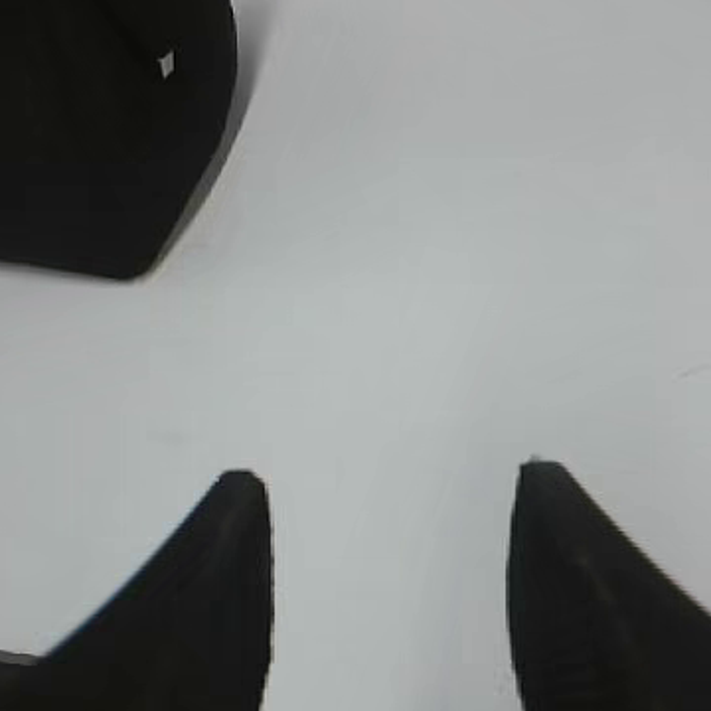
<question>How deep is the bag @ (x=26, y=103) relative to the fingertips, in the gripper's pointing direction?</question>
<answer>10.1in.</answer>
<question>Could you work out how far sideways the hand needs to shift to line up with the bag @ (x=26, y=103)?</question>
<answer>5.0in left.</answer>
